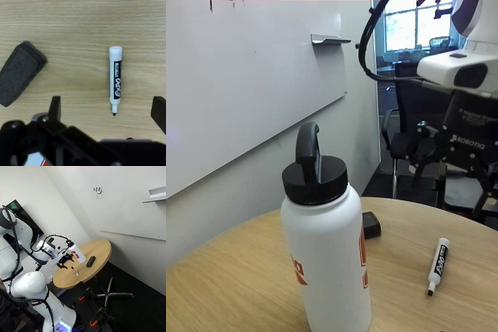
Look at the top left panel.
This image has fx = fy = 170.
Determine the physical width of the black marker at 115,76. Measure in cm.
Around 1.7 centimetres, I'd say.
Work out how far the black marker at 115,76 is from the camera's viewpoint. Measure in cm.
It's about 25.2 centimetres away.
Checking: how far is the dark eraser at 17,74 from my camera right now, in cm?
Approximately 28.1 centimetres.
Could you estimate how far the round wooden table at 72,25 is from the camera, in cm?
Roughly 25.6 centimetres from the viewpoint.
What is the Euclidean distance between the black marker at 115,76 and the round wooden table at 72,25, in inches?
3.9 inches or so.
